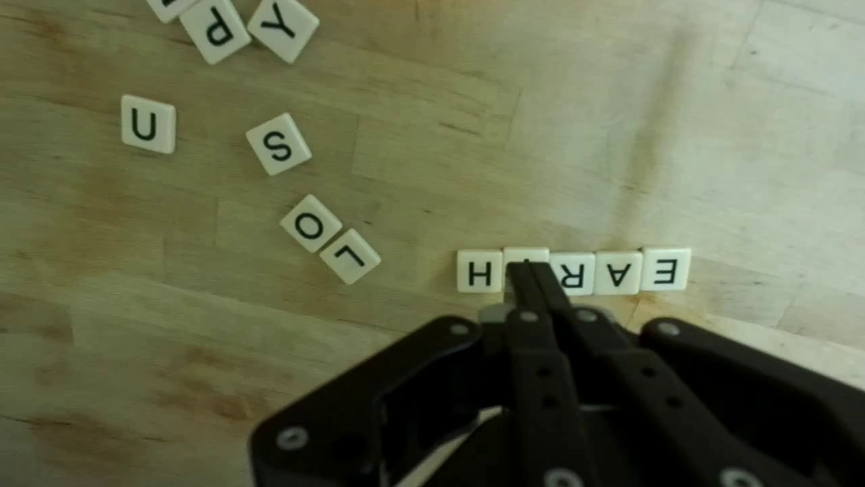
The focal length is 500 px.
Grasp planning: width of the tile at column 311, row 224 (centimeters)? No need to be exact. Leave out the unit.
2
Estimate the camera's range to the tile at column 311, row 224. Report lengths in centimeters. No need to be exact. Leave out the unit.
20
